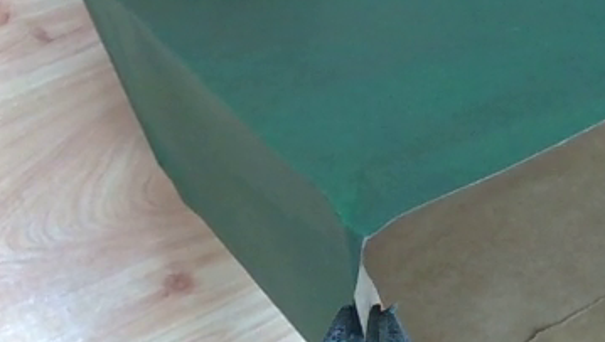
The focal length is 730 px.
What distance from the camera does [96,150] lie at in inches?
15.25

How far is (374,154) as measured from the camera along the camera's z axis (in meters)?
0.144

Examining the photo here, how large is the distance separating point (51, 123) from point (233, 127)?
0.768ft

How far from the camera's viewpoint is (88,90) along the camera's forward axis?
389mm

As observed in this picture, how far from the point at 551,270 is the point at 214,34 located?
0.139 metres

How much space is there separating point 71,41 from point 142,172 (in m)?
0.075

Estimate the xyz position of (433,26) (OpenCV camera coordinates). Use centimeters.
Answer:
(3.4, -3.6, 18.6)

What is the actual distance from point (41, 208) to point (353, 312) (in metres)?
0.282

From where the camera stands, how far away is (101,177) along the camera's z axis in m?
0.387

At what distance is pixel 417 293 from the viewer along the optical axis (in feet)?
0.832

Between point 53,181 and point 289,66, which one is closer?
point 289,66

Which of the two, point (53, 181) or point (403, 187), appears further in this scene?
point (53, 181)

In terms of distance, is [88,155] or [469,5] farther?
[88,155]

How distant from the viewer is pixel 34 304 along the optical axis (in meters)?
0.375

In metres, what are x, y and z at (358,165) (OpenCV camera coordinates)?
(0.011, -0.001, 0.142)

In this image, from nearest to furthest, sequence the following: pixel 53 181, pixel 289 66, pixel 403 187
pixel 403 187
pixel 289 66
pixel 53 181

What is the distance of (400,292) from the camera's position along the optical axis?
0.255 m

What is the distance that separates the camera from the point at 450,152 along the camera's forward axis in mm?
139

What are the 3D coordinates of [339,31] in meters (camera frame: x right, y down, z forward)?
(0.010, -0.037, 0.198)

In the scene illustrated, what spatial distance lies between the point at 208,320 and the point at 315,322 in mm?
227

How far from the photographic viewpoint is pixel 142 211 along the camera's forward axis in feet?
1.277

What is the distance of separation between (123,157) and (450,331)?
216mm

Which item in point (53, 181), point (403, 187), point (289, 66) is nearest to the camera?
point (403, 187)
